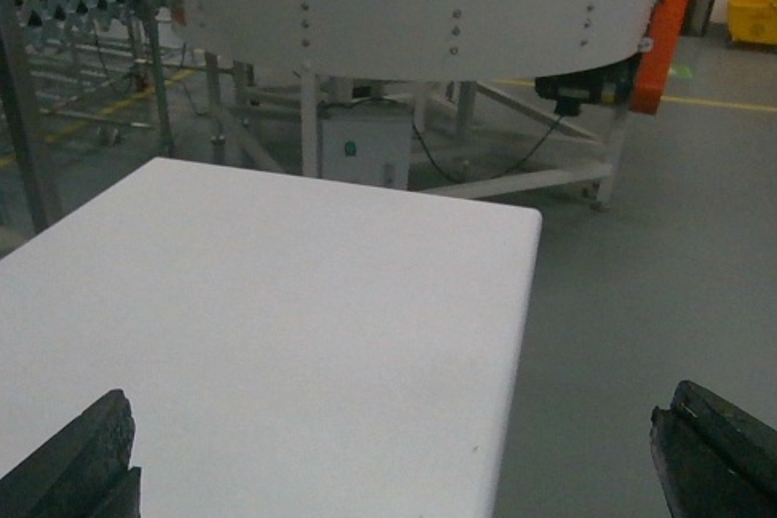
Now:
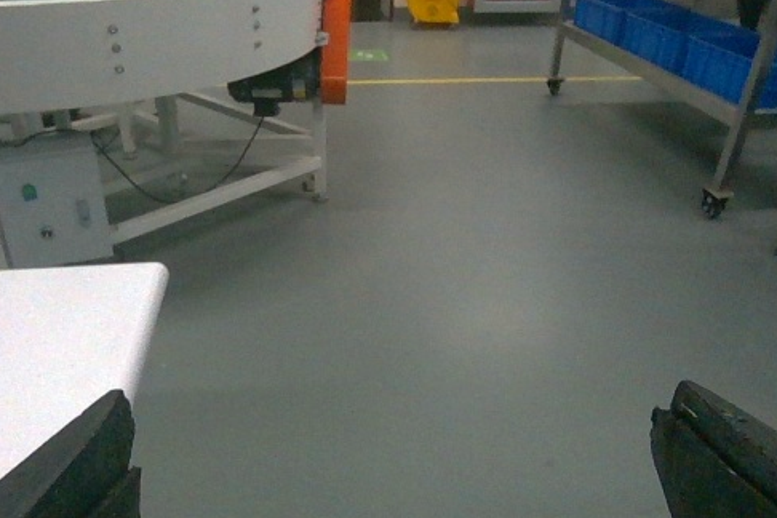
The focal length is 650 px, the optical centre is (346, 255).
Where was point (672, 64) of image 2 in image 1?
out of view
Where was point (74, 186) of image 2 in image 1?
[387, 150]
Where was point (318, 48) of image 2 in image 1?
[639, 54]
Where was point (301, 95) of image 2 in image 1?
[609, 99]
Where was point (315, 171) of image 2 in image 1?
[603, 179]
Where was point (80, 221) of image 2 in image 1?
[385, 182]
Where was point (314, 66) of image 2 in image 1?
[629, 71]
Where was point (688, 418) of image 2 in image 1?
on the gripper
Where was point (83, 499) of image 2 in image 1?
on the gripper
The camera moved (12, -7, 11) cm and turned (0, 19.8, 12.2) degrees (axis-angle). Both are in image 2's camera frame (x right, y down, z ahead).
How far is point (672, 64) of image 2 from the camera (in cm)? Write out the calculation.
Match in image 1: out of view, so can't triangulate
Estimated depth ≈ 256.5 cm
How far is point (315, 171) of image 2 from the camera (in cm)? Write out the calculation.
Match in image 1: (603, 179)
Lens distortion: small
Corrected for the turn = (603, 179) rotated by (0, -19.8, -12.2) degrees = (348, 158)
Parallax in x = 348 - 315 = 33 px
Pixels from centre = 348 - 346 = 2 px
Depth = (focal length × move right - pixels from centre × move ahead) / parallax = (650 × 12 - 2 × 11) / 33 = (7800 - 22) / 33 = 7778 / 33 = 235.7 cm
